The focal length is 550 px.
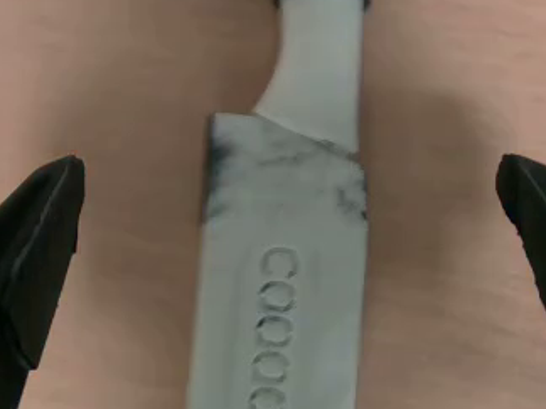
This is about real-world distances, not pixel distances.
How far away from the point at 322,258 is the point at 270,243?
1.3 centimetres

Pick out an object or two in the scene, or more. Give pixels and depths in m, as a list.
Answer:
- knife [290, 285]: 0.133 m

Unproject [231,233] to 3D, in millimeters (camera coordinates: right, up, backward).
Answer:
(-10, -7, -134)

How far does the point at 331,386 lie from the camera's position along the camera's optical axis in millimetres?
134

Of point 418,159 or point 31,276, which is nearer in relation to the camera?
point 31,276

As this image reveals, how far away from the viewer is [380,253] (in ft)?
0.53

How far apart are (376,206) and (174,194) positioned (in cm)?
5.9

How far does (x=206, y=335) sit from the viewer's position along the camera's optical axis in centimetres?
13.3

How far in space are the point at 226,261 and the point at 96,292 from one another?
4.6cm

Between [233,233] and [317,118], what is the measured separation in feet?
0.12

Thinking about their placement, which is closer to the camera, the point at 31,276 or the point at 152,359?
the point at 31,276

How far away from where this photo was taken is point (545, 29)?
17.3 cm

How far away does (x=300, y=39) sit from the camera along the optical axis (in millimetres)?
149

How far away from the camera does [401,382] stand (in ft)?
0.52

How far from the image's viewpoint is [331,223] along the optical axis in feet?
0.45

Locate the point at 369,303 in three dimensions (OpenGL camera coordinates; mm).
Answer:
(27, -28, -159)

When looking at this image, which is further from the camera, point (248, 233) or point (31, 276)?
point (248, 233)

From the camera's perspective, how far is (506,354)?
0.525ft
